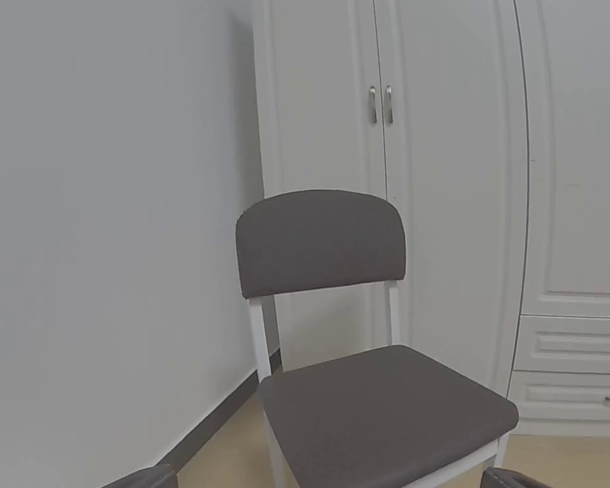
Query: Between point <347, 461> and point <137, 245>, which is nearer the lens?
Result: It's point <347, 461>.
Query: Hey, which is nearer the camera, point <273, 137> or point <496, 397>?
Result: Pretty sure it's point <496, 397>.
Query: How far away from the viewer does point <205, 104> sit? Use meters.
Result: I'd estimate 1.166 meters.
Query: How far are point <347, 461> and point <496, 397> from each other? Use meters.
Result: I'd say 0.300 meters.
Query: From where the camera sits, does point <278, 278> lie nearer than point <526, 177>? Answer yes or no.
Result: Yes.
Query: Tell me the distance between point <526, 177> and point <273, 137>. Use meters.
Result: I'd say 0.757 meters.
